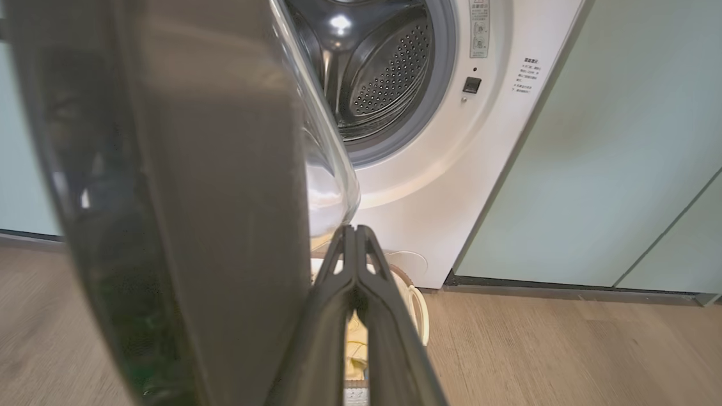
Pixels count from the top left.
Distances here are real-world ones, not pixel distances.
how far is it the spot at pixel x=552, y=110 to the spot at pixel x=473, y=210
roughly 211 millimeters
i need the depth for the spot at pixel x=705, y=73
roughly 438 millimeters
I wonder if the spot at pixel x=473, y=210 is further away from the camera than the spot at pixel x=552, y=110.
yes
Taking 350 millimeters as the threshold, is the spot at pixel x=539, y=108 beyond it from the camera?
yes
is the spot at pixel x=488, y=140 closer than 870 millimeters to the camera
yes
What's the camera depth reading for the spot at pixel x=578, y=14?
roughly 387 millimeters
